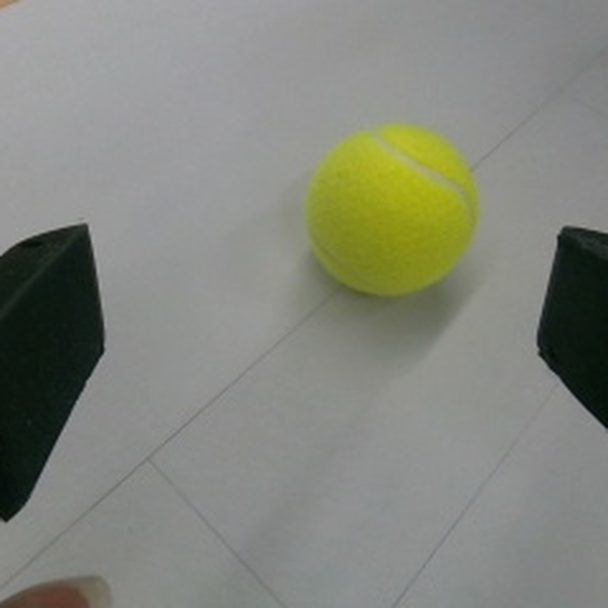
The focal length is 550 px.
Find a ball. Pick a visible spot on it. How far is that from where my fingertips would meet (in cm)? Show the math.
Where the fingertips would meet: pixel (310, 280), depth ≈ 10.8 cm
Ball: pixel (393, 211), depth ≈ 18.9 cm
Ahead = object depth − fingertip depth = 18.9 − 10.8 = 8.1 cm
Right of the fingertips ≈ 3.2 cm
Down from the fingertips ≈ -2.7 cm
Straight-line distance = √(ahead² + right² + down²) = √(8.1² + 3.2² + (-2.7)²) = 9.1 cm
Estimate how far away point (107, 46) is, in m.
0.332
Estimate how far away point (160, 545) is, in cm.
17.7
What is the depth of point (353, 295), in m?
0.236
